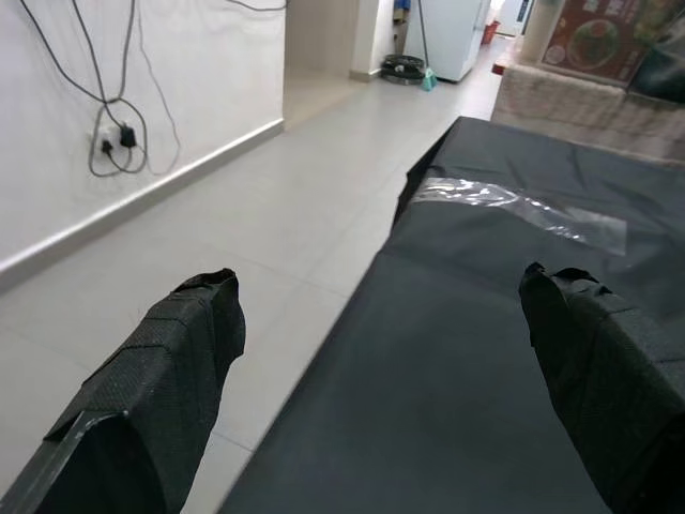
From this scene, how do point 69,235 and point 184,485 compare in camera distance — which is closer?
point 184,485

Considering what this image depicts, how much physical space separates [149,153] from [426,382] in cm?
140.3

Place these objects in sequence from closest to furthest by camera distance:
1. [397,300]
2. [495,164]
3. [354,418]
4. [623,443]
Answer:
[623,443] < [354,418] < [397,300] < [495,164]

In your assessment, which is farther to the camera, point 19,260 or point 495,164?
point 19,260

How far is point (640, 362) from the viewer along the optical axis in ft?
0.211

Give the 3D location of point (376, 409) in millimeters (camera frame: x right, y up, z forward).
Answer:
(15, -70, 187)

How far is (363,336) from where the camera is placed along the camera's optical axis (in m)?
0.219

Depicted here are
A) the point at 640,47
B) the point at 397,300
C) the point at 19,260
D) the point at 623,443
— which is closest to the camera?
the point at 623,443

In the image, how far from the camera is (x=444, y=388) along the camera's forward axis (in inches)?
7.83

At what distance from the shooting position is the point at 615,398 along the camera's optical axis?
0.068 m

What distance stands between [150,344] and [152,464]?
0.018 meters

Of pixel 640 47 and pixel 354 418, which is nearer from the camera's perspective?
pixel 354 418

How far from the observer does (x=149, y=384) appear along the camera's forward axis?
6.2 centimetres

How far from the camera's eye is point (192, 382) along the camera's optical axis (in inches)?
2.94

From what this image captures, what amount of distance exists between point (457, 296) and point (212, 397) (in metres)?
0.191

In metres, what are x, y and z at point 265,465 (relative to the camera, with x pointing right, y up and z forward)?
(-0.029, -0.083, 0.164)

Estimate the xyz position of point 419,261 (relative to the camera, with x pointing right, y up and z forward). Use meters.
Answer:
(0.049, -0.008, 0.274)

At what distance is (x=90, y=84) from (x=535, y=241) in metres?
1.201

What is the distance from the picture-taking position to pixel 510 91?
2.859ft

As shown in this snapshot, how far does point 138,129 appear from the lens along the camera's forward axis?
51.53 inches

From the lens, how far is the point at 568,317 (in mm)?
81

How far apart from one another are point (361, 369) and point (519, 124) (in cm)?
83.8

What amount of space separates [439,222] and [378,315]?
4.42 inches
